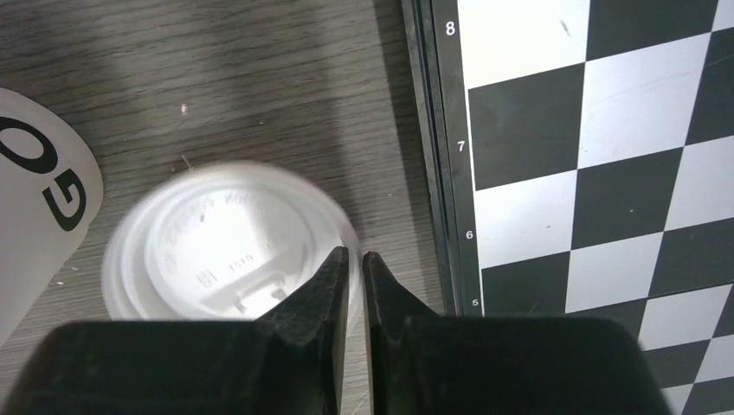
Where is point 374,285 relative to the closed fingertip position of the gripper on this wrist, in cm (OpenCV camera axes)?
(0.6, 0.2, -4.7)

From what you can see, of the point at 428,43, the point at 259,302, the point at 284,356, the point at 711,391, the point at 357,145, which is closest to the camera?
the point at 284,356

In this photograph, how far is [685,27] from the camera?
0.347 ft

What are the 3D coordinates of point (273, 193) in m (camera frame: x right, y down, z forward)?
(-0.034, -0.007, 0.143)

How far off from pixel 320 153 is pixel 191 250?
0.216 feet

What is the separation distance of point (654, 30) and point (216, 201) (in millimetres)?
151

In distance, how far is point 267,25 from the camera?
118 millimetres

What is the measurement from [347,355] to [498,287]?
91 millimetres

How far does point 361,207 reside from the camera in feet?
0.503

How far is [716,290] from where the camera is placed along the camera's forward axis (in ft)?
0.528

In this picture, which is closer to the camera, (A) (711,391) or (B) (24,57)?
(B) (24,57)

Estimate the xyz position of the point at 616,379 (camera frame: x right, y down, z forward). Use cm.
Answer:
(2.1, 1.4, 3.1)

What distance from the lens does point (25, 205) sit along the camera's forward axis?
0.101m

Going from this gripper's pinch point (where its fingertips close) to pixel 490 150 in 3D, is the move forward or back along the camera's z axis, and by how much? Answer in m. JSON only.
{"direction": "back", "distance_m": 0.028}

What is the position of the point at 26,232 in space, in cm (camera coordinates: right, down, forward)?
(-9.1, 0.5, 10.1)

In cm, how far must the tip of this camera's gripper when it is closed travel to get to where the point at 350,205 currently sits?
2.1

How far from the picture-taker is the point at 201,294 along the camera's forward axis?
0.159 meters

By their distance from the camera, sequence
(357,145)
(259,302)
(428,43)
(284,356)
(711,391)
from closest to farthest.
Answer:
1. (284,356)
2. (428,43)
3. (357,145)
4. (259,302)
5. (711,391)

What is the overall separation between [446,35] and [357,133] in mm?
47

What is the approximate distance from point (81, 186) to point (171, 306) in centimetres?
6.0

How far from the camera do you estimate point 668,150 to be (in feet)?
0.411

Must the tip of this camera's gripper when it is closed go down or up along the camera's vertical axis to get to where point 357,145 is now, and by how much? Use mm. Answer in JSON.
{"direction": "up", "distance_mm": 43}

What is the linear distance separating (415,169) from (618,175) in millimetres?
70

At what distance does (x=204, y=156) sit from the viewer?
0.453 ft

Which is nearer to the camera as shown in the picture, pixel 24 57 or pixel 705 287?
pixel 24 57

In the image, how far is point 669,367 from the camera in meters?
0.187
